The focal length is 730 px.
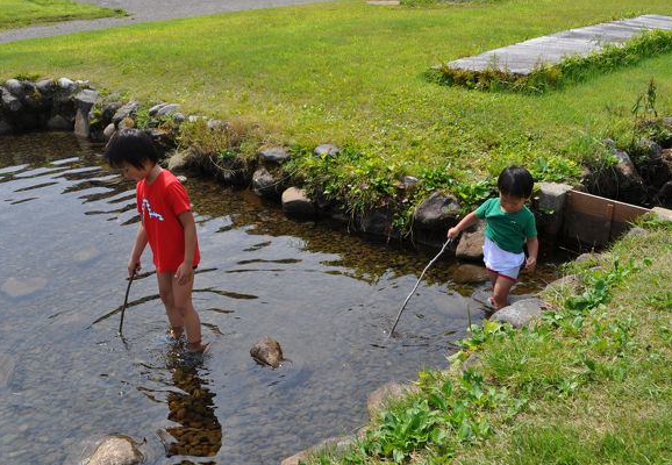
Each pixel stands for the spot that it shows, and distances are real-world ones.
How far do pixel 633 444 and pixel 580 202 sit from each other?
406cm

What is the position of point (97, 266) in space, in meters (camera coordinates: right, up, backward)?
(-2.28, -0.33, -7.00)

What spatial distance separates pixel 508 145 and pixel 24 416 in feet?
17.6

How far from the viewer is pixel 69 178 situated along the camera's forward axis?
9.59 meters

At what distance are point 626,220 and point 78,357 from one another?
4754mm

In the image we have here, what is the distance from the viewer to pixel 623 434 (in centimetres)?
317

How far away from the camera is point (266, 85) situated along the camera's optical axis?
1087 cm

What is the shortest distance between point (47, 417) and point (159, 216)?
150 centimetres

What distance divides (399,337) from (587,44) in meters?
8.37

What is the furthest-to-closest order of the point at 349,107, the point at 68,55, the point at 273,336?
1. the point at 68,55
2. the point at 349,107
3. the point at 273,336

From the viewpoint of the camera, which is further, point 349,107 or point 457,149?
point 349,107

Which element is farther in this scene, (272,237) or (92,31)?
(92,31)

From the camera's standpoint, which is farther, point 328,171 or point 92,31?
point 92,31

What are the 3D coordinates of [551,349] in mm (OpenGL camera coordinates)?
(1204, -652, -4090)

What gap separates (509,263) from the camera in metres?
5.71

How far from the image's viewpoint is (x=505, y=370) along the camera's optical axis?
3931 millimetres

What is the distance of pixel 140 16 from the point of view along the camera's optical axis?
19575 millimetres

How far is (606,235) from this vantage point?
6.72 m

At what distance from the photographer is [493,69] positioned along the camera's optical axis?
10.1 meters

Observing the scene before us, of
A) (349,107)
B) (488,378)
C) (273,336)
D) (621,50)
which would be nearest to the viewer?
(488,378)

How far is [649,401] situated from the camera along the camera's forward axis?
3417 millimetres

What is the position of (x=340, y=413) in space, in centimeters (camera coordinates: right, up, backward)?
(3, -117, -475)

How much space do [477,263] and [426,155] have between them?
5.06 feet
